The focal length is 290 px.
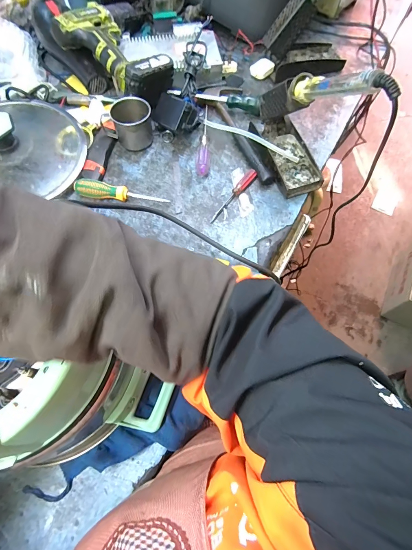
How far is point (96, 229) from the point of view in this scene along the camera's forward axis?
0.608 feet

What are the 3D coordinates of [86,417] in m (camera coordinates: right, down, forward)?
(-0.113, 0.134, 0.273)

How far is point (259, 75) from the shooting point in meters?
0.621

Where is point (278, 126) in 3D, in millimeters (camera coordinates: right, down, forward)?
(130, -267, 523)

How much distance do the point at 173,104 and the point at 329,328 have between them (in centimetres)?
106.7

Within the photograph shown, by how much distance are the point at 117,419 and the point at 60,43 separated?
65.5 cm

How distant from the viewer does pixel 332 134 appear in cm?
55.1

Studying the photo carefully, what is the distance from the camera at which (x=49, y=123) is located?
536mm

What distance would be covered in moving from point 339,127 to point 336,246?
0.944 m

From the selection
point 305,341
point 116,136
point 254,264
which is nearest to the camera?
point 305,341

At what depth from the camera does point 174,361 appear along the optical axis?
0.206 m

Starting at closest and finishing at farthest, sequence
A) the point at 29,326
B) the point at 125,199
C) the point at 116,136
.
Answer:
the point at 29,326 < the point at 125,199 < the point at 116,136

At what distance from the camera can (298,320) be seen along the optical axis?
22.4cm

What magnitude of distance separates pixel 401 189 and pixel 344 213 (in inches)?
15.29

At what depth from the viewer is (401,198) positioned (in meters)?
1.519

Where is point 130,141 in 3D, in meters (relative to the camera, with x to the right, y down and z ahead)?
(-0.136, -0.241, 0.524)

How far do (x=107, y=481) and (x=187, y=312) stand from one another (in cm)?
26.7

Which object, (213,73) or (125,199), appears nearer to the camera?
(125,199)

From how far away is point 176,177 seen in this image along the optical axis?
0.514m

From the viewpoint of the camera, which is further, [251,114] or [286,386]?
[251,114]

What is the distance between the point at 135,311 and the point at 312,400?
11.8 cm

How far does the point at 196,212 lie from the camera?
48.4 centimetres

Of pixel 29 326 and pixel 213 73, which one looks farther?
pixel 213 73
